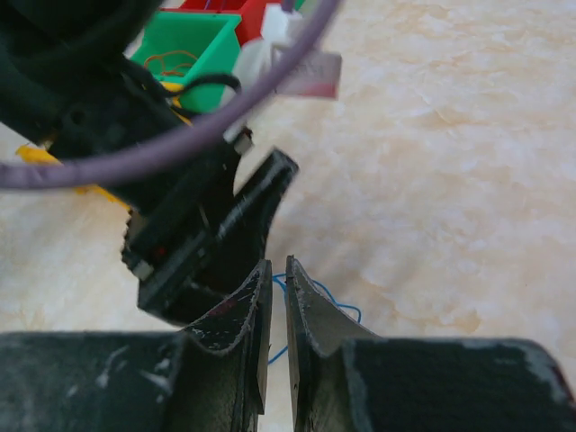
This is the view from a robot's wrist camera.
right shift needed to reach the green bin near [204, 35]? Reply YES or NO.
NO
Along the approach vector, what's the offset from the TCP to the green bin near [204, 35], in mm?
That'd be 371 millimeters.
